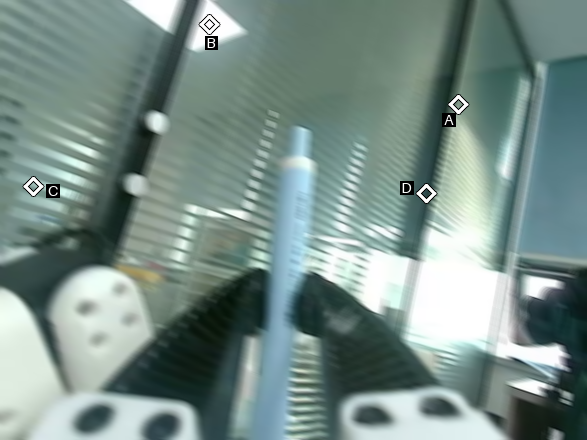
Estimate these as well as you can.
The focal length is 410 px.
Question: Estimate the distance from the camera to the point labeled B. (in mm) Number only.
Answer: 717

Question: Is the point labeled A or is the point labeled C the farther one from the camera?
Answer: point labeled A

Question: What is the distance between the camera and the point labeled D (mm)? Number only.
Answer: 1321

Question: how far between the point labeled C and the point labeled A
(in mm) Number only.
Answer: 1293

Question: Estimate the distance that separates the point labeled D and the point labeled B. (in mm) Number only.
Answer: 858

